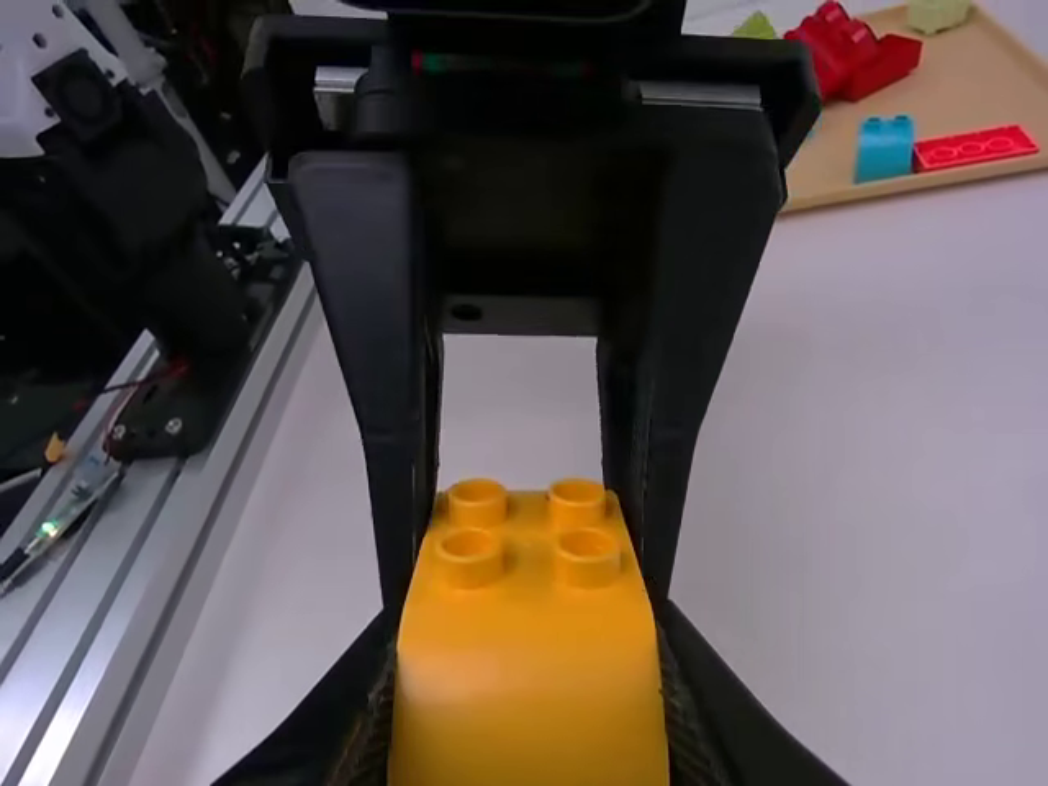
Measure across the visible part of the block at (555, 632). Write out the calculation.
Physical size ≈ 3.2 cm
Opposite edges: (398, 632), (655, 632)
Size in the image = 655 − 398 = 257 px
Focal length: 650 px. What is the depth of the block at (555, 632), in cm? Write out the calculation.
Distance = focal length × physical size / size in the image = 650 × 3.2 / 257 = 8.1 cm
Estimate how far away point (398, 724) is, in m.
0.07
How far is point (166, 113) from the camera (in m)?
0.34
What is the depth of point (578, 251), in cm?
12.5
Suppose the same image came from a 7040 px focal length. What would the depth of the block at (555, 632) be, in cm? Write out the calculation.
Distance = focal length × physical size / size in the image = 7040 × 3.2 / 257 = 87.7 cm
